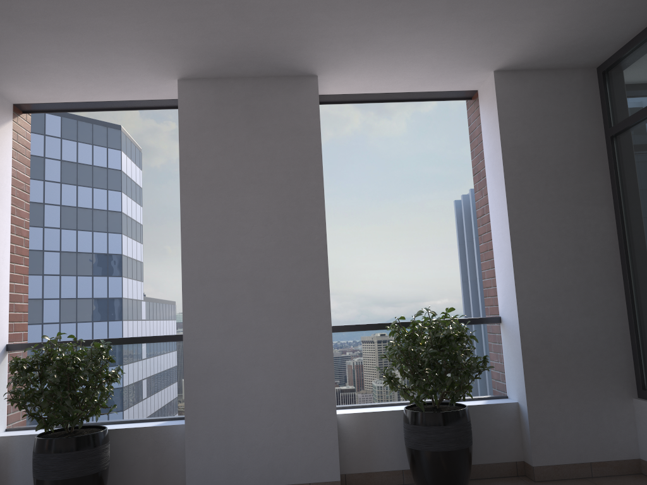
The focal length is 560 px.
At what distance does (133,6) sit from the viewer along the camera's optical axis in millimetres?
3051

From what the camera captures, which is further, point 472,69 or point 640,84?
point 472,69

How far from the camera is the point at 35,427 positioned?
12.9 feet

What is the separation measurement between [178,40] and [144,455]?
107 inches

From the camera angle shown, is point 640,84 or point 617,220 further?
point 617,220

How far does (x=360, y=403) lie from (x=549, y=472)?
4.40 feet

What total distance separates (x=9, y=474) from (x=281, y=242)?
2363 millimetres

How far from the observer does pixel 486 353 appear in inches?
165

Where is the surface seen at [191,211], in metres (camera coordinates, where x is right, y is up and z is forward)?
(-0.91, 0.22, 3.86)

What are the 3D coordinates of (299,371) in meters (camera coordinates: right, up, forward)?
(-0.16, -0.87, 3.76)

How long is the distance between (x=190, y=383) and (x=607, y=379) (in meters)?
2.85

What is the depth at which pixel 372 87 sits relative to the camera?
431cm

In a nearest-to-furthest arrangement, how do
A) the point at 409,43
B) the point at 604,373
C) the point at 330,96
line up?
the point at 409,43
the point at 604,373
the point at 330,96

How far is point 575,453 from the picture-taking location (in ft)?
12.4

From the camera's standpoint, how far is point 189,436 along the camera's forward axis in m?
3.66

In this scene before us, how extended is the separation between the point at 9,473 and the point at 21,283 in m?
1.35

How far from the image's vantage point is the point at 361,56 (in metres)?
3.79

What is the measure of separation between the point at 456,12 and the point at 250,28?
1.22m

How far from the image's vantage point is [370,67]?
397 cm

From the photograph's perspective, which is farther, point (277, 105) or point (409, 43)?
point (277, 105)

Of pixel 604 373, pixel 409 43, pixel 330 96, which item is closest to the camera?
pixel 409 43

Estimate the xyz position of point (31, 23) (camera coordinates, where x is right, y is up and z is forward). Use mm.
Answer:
(-1646, 1237, 3156)

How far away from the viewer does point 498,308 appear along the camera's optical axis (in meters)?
4.26
